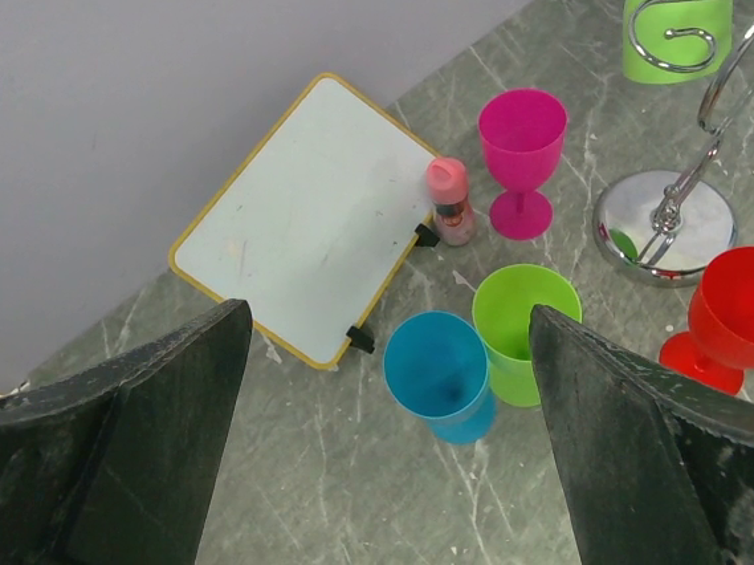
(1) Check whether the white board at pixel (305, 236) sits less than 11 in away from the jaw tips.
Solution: No
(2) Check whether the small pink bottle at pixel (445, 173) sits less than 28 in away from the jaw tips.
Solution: Yes
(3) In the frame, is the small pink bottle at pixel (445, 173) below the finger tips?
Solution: No
